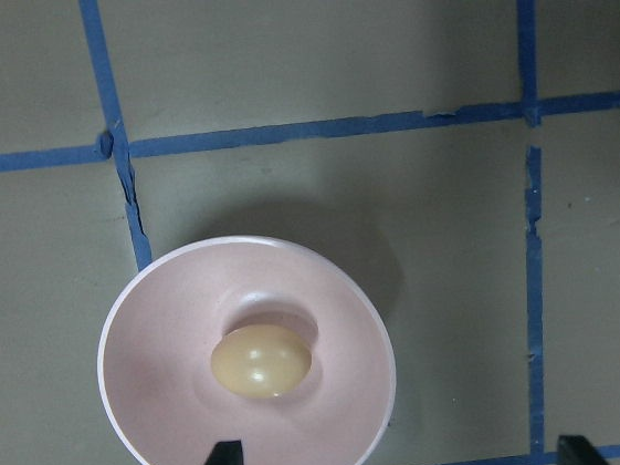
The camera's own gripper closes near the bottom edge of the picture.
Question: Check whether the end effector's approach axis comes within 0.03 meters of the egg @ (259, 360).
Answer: no

